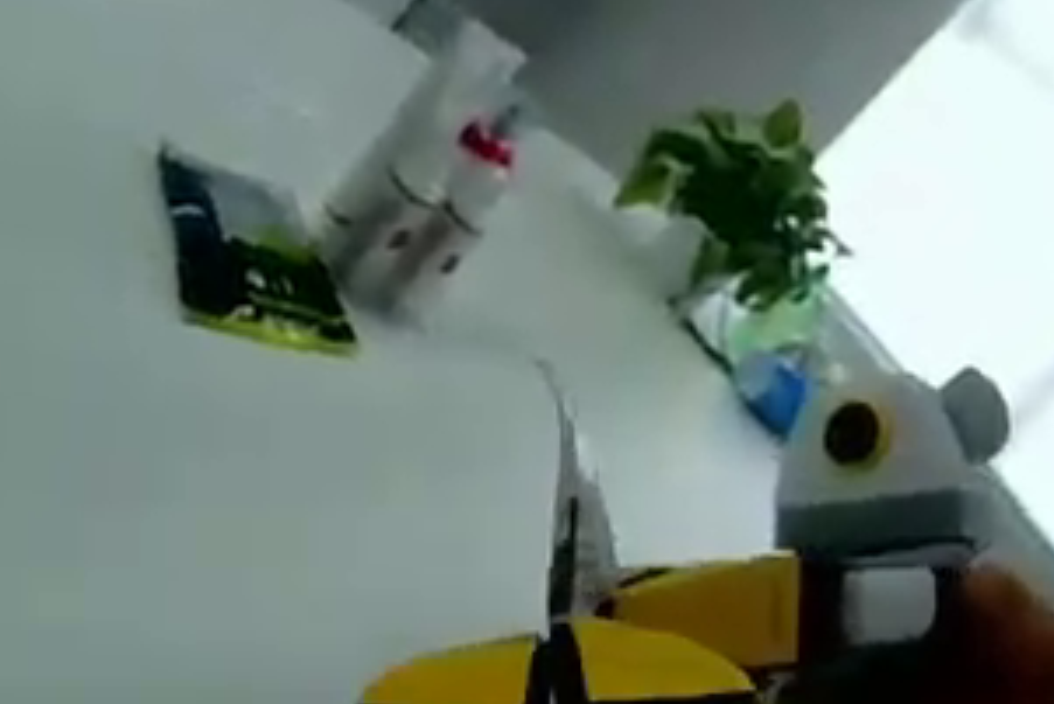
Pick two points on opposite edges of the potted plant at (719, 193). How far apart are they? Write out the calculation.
Actual span ≈ 36.6 cm
Opposite edges: (697, 115), (753, 310)
Span in the image = √((753 − 697)² + (310 − 115)²) = 203 px
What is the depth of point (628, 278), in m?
1.099
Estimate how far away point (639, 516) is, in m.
0.524
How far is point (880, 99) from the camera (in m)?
2.388
